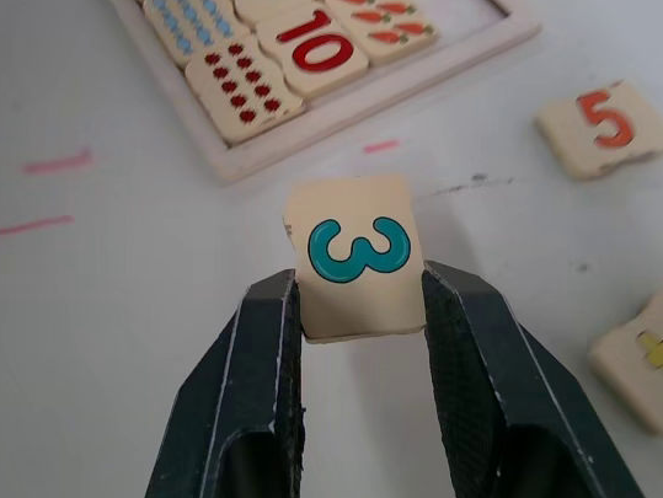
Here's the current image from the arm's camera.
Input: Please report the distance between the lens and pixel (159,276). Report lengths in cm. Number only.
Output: 13.3
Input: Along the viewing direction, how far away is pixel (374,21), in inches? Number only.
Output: 6.6
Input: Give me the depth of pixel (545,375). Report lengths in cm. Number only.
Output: 6.6
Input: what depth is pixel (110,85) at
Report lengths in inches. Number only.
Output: 6.3
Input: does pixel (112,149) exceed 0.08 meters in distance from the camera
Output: yes
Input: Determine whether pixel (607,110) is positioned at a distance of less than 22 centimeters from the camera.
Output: yes
